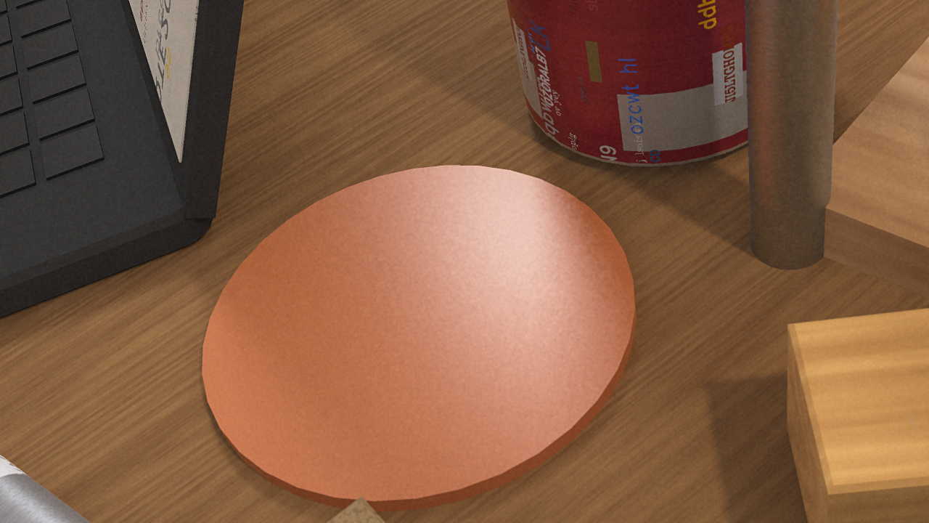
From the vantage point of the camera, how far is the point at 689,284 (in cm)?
27.9

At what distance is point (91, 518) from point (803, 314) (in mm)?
159

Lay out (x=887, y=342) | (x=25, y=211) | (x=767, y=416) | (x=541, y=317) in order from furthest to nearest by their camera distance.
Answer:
1. (x=25, y=211)
2. (x=541, y=317)
3. (x=767, y=416)
4. (x=887, y=342)

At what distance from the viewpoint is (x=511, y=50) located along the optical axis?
0.353 metres

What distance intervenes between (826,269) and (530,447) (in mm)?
80

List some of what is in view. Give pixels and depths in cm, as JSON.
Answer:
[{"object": "coaster", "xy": [419, 338], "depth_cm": 27.7}]

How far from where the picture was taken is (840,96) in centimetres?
31.4

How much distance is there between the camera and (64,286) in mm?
312

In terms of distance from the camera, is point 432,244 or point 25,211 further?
point 25,211

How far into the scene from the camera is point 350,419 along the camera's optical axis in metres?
0.265

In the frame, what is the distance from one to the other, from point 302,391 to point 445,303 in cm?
3.8

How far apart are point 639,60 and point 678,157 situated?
31 mm

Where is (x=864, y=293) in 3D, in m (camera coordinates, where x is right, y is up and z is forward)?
(0.087, -0.007, 0.268)

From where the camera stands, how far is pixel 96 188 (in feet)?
1.062

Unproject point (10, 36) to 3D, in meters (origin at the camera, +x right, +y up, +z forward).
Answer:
(-0.141, 0.070, 0.384)

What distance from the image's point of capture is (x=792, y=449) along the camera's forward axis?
241mm

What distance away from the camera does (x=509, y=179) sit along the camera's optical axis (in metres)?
0.309

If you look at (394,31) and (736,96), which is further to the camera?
(394,31)
